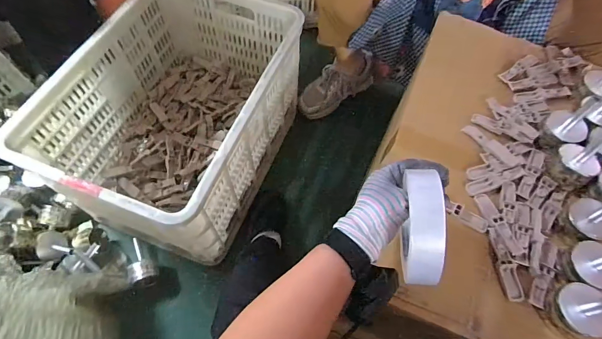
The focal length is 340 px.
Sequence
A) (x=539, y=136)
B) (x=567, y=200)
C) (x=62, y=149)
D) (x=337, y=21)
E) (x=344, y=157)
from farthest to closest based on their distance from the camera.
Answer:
(x=344, y=157), (x=337, y=21), (x=62, y=149), (x=539, y=136), (x=567, y=200)

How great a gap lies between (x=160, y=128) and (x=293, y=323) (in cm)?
72.4

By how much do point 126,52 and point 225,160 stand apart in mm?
410

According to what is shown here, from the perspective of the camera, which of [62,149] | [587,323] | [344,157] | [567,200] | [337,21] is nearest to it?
[587,323]

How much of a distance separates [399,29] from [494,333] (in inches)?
28.98

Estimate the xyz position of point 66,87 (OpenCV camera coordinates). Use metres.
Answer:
(-0.441, -0.154, 0.668)

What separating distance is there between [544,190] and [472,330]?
0.252 metres

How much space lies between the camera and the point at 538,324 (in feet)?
1.387

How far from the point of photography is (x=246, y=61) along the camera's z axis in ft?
3.142

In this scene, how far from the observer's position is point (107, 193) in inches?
21.41

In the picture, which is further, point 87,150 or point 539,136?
point 87,150

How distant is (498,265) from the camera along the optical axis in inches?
18.09

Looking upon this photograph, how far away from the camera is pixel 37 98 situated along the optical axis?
24.45 inches

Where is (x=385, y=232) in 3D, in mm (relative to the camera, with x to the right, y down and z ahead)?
(94, 70, 378)

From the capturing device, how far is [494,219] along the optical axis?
489 millimetres

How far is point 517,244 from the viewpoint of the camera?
469mm

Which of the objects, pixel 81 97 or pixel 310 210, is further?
pixel 310 210

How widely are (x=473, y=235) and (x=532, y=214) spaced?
10.1 cm

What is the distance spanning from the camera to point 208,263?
30.96 inches

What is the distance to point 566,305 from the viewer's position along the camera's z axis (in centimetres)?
39.5

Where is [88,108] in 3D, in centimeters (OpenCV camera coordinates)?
(-44.2, -12.6, 73.6)

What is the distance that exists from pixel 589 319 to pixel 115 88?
0.927 meters

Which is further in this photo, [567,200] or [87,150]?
[87,150]
